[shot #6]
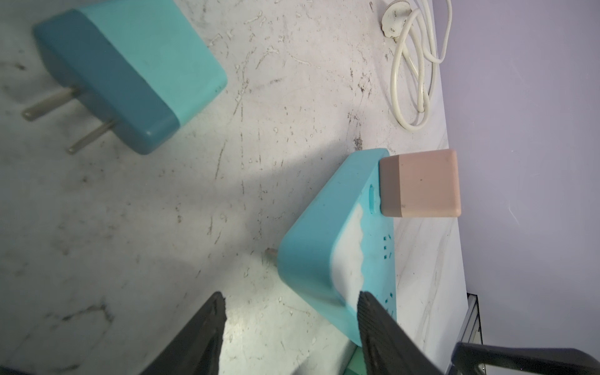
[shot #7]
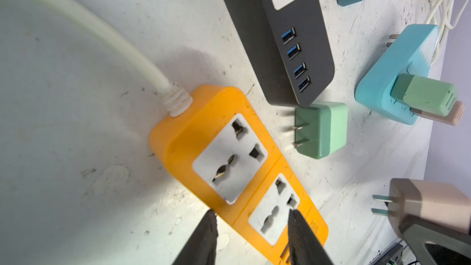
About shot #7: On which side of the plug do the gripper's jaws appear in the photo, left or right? left
